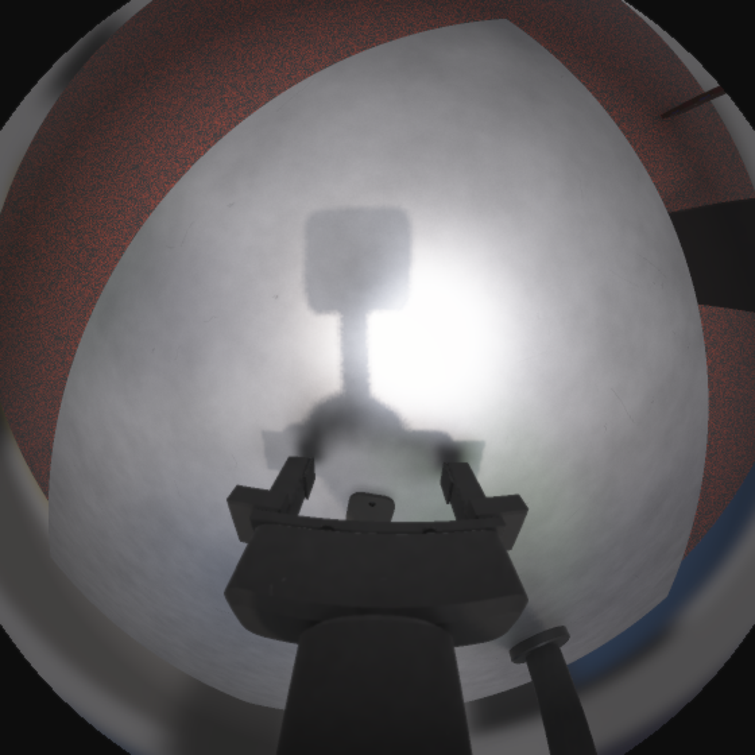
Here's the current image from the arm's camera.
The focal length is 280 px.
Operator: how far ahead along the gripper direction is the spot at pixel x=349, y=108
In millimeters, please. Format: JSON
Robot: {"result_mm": 6}
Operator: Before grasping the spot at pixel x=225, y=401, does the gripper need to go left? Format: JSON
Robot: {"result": true}
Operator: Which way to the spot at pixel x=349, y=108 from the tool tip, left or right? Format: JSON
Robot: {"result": "left"}
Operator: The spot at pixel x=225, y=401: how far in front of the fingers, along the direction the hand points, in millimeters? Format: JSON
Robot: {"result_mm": 8}
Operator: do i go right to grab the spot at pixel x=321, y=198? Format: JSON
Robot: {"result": false}
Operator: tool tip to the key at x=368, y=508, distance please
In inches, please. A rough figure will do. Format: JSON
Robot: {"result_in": 1}
